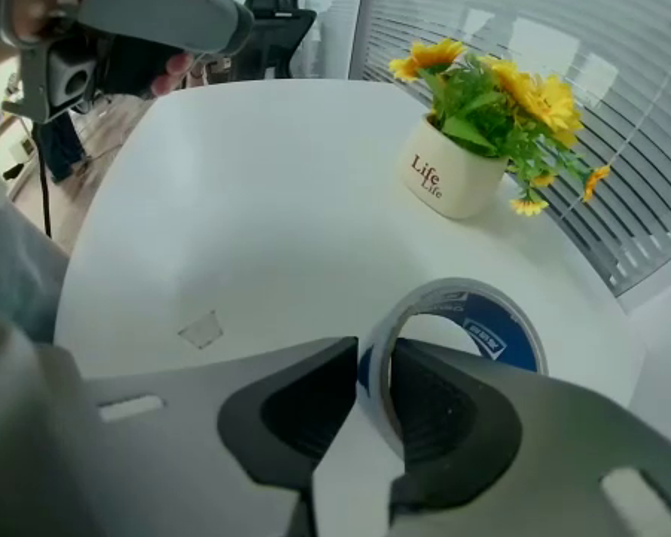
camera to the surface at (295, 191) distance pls 22.8 centimetres from the camera.
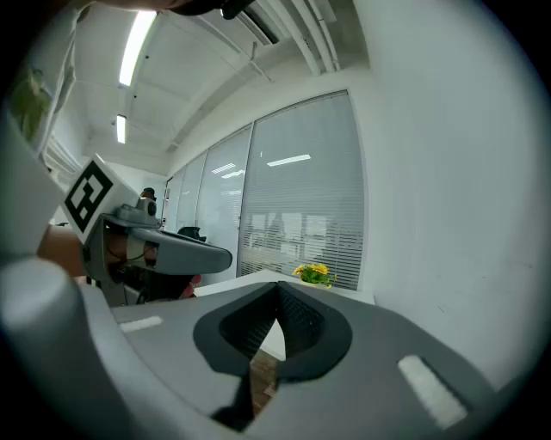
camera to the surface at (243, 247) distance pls 125.3 centimetres from the camera.
